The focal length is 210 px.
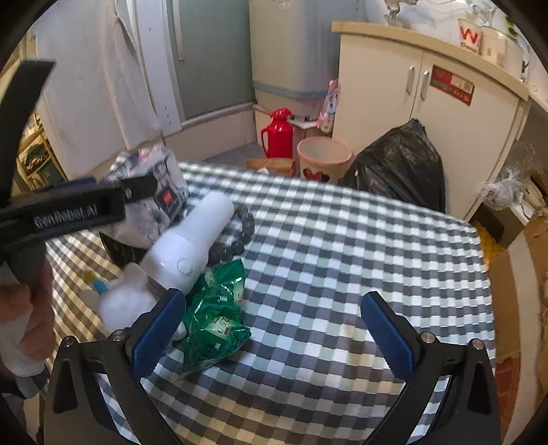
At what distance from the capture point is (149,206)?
0.15 m

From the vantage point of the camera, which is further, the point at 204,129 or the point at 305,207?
the point at 204,129

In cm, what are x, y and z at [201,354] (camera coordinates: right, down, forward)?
(-4.4, 7.6, 10.9)

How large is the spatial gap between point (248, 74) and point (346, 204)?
1208mm

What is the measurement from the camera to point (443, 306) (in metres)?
0.13

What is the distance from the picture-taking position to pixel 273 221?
20.7 centimetres

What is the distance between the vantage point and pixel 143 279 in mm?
111

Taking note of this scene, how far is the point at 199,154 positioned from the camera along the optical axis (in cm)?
120.8

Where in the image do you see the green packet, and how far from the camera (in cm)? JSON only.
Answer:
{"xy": [216, 315], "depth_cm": 11.9}

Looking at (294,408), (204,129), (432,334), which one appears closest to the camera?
(432,334)

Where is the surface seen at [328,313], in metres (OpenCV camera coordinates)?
(0.041, 0.061, 0.144)

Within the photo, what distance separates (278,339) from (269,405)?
1.92 inches

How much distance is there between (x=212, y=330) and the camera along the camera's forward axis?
0.367ft

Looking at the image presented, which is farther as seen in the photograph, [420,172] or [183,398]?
[420,172]

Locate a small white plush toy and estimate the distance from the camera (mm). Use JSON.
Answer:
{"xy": [127, 301], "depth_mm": 98}

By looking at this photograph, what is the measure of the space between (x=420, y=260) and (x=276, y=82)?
40.06 inches

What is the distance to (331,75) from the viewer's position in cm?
73.5

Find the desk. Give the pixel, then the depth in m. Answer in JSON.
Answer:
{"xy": [343, 274], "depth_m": 0.166}

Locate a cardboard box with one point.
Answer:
(527,291)

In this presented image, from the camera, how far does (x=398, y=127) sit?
1.730 feet

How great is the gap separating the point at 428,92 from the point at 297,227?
66.0cm

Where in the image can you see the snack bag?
(151,202)
